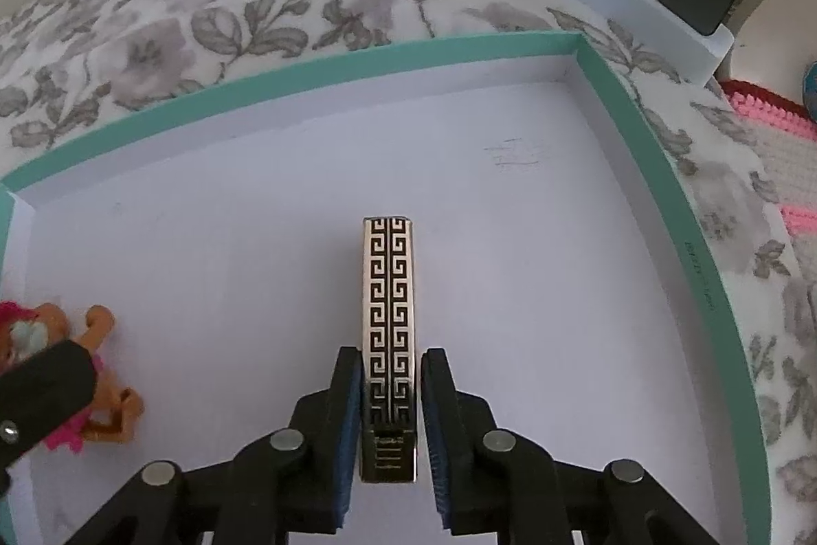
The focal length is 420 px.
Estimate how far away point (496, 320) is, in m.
0.14
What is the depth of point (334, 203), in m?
0.16
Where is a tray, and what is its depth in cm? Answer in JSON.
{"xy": [209, 216], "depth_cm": 15.9}
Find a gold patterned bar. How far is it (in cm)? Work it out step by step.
Location: (388, 427)
Opposite edges: (361, 349), (415, 349)
Span in pixels = 415 - 361 = 54 px
True span ≈ 1.5 cm
Distance = focal length × true span / span in pixels = 420 × 1.5 / 54 = 11.7 cm
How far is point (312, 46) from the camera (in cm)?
19.8
